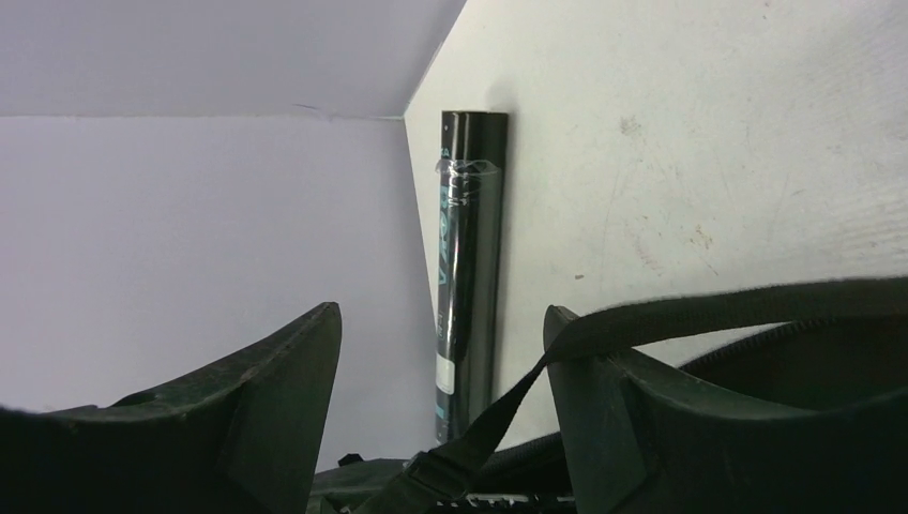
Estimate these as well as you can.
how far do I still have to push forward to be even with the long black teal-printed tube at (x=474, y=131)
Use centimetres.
30.8 cm

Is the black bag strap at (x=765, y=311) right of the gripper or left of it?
Right

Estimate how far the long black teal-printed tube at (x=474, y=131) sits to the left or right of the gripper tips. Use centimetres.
Right by 2.8 cm

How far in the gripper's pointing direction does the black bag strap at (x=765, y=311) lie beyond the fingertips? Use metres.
0.041 m

